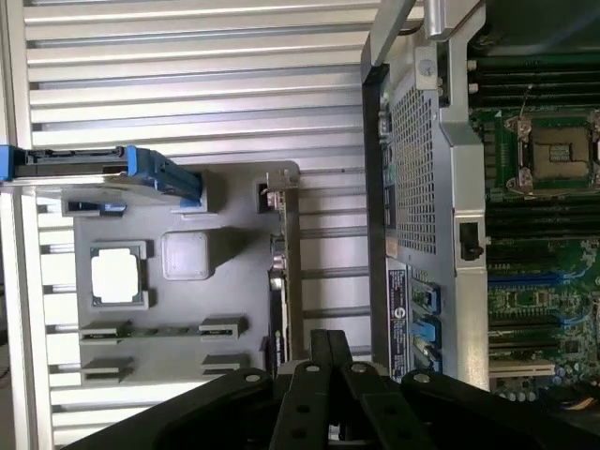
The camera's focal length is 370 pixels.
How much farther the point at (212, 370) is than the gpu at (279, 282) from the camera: fifty-four millimetres.
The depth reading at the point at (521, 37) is three hundred eleven millimetres.
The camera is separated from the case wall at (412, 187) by two hundred fifty-nine millimetres.
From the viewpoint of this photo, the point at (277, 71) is three hundred sixty millimetres away.
